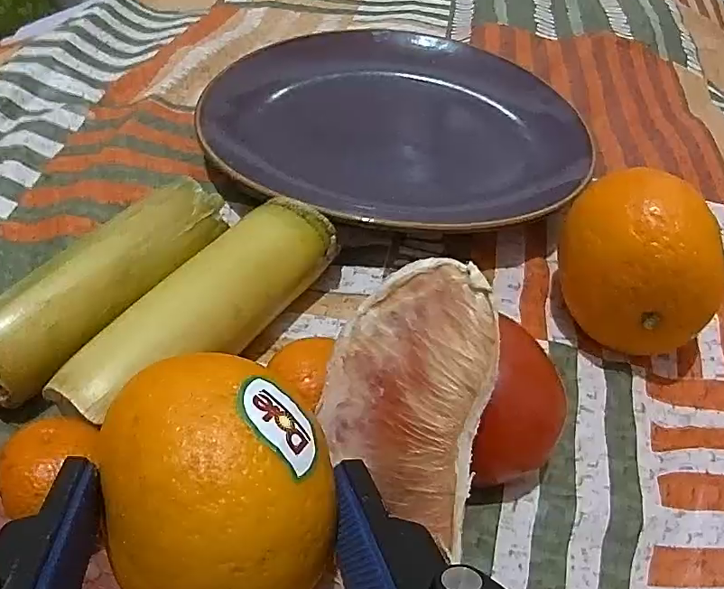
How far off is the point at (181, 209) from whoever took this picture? 19 cm
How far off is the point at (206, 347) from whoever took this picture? 16 cm
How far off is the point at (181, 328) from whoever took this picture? 16 cm
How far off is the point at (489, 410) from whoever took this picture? 13 cm
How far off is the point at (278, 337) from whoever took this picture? 19 cm
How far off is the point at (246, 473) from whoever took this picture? 9 cm
